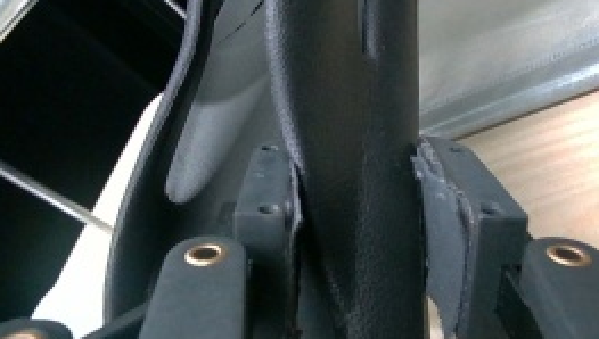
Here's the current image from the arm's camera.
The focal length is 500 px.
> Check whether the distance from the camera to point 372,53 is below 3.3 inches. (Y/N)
N
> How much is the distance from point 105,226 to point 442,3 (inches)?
The estimated distance from point 442,3 to point 105,226 is 12.4 inches.
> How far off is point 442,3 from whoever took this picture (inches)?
The distance from the camera to point 442,3 is 12.1 inches.
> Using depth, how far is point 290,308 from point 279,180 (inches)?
Point 290,308 and point 279,180 sit about 0.9 inches from each other.
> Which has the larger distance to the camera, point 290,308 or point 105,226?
As for point 290,308 and point 105,226, the farther away is point 105,226.
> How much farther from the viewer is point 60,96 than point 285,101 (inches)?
From the camera, point 60,96 is more distant than point 285,101 by 52.1 inches.
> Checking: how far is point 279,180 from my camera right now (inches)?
The camera sees point 279,180 at a depth of 3.4 inches.
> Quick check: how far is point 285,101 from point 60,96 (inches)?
Going straight from point 285,101 to point 60,96 covers 59.0 inches.
